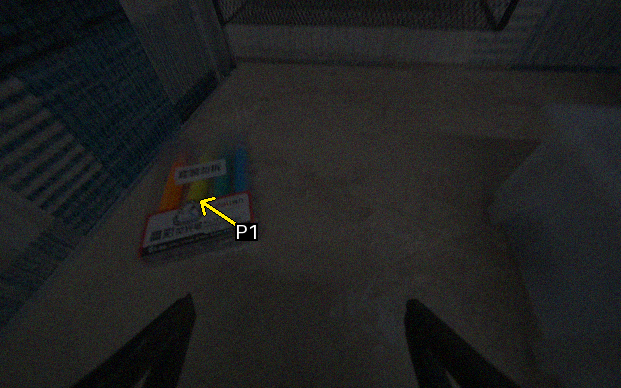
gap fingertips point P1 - 0.137 meters
